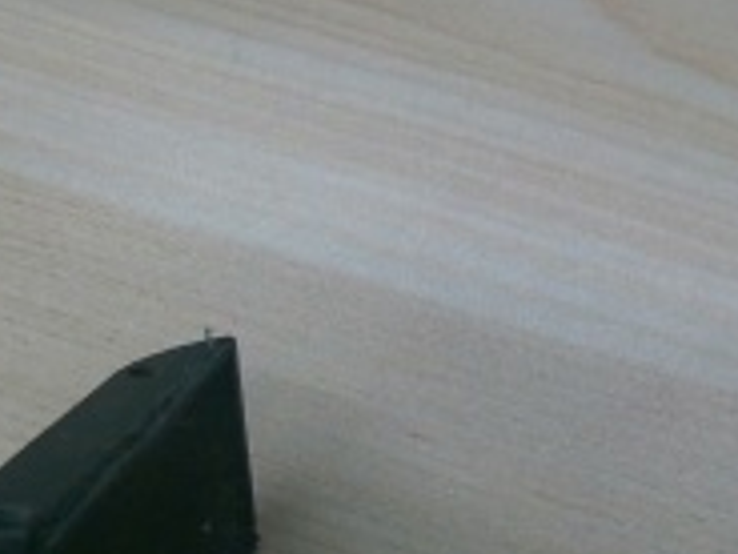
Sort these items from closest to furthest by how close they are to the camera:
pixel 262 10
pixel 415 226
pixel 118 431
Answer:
pixel 118 431 < pixel 415 226 < pixel 262 10

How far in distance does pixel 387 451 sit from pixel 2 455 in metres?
0.046

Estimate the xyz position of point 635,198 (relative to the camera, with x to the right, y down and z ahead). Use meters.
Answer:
(0.038, -0.011, 0.119)

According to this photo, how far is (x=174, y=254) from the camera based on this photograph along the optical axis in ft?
0.413

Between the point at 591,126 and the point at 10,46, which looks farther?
the point at 10,46

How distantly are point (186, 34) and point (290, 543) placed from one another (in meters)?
0.086

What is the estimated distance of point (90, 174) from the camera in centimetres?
13.6

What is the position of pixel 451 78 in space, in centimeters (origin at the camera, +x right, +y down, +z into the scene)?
(1.3, -3.1, 13.6)

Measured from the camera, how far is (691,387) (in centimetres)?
10.3

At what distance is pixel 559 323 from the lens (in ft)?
0.364

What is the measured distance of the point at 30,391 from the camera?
0.118 m

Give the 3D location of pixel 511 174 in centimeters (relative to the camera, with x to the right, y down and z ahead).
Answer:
(2.1, -1.5, 12.5)

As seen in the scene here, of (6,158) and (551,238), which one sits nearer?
(551,238)

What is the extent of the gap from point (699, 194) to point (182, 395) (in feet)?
0.256

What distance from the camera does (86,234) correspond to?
13.0 centimetres

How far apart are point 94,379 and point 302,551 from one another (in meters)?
0.036

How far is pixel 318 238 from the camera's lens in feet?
0.406

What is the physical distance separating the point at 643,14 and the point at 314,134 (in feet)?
0.185

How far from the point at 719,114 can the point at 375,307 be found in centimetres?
5.9

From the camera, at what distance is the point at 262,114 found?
0.451ft

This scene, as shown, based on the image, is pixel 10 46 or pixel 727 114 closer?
pixel 727 114

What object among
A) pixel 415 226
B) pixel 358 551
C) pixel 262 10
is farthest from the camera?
pixel 262 10

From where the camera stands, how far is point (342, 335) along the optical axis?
115 mm
